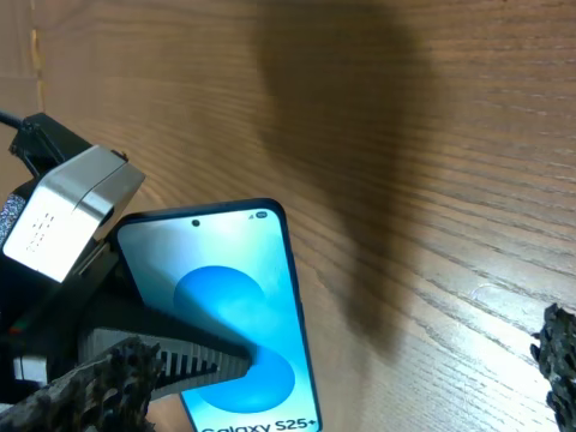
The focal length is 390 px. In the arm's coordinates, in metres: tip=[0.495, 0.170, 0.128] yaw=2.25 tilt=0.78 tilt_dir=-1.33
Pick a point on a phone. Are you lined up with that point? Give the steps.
Phone: pixel (207, 258)
Spot straight below the gripper: (512, 259)
Error right in the image ~ -0.094 m
Error up in the image ~ 0.005 m
Image right, in the arm's axes = (cos(yaw), sin(yaw)) = (cos(2.25), sin(2.25)) = (-0.628, 0.778)
Image up, in the arm's axes = (-sin(yaw), cos(yaw)) = (-0.778, -0.628)
Move = error right * image right + error up * image up = -0.094 * (-0.628, 0.778) + 0.005 * (-0.778, -0.628) = (0.055, -0.076) m
Target = tip + move = (0.495, 0.170) + (0.055, -0.076) = (0.550, 0.094) m
Distance to move = sqrt(0.055**2 + (-0.076)**2) = 0.094 m
Lined up (within 0.02 m)? 0.094 >= 0.02, so no
